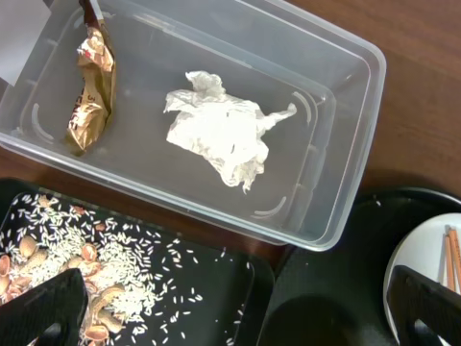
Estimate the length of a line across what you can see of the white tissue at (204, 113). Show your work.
Physical size ≈ 11.2 cm
Edges: (168, 94), (268, 149)
Apparent size = √((268 − 168)² + (149 − 94)²) = 114 px
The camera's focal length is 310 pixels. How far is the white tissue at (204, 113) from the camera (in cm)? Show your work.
Distance = focal length × physical size / apparent size = 310 × 11.2 / 114 = 30.5 cm
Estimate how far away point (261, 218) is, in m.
0.336
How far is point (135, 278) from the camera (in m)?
0.310
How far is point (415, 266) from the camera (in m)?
0.362
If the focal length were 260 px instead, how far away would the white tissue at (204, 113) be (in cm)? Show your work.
Distance = focal length × physical size / apparent size = 260 × 11.2 / 114 = 25.5 cm
